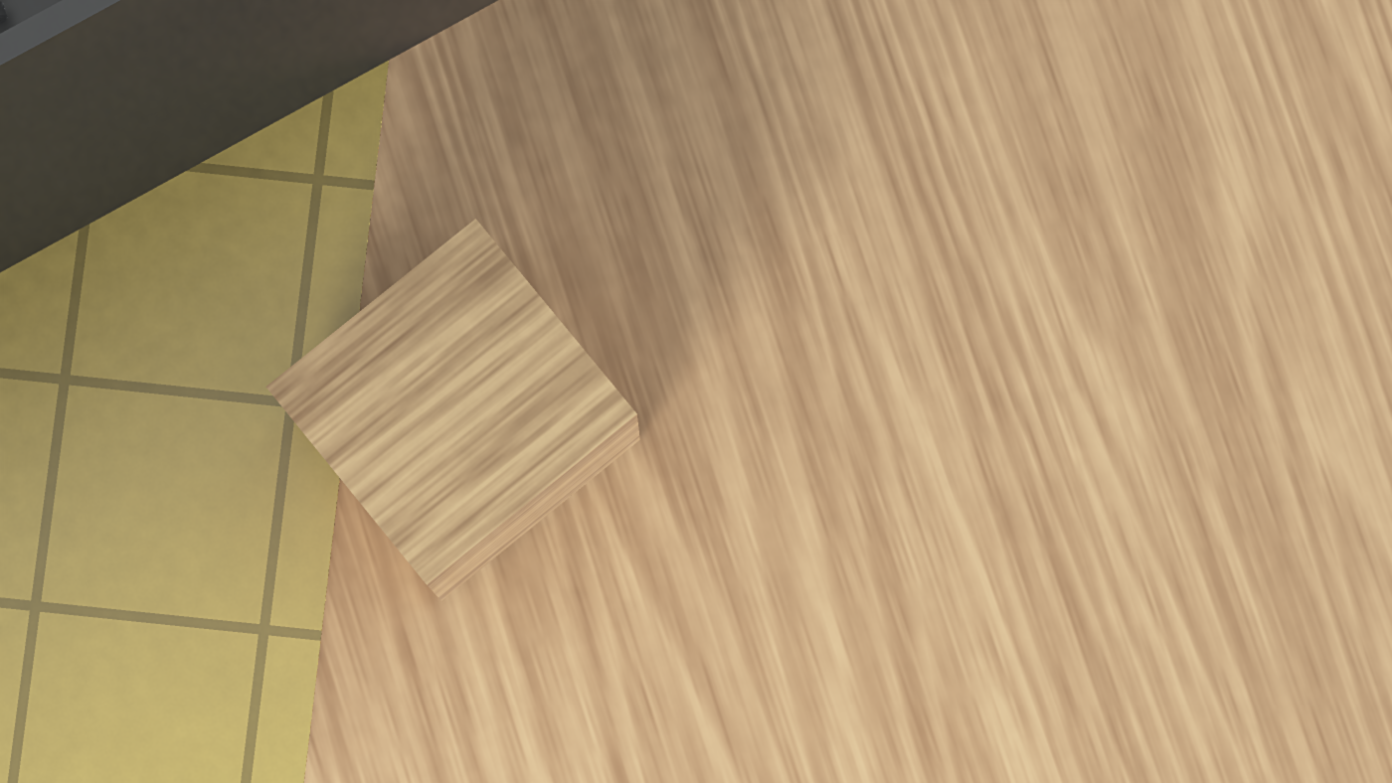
The real width of the block is roughly 4.9cm.
The camera is separated from the block by 63.2cm.
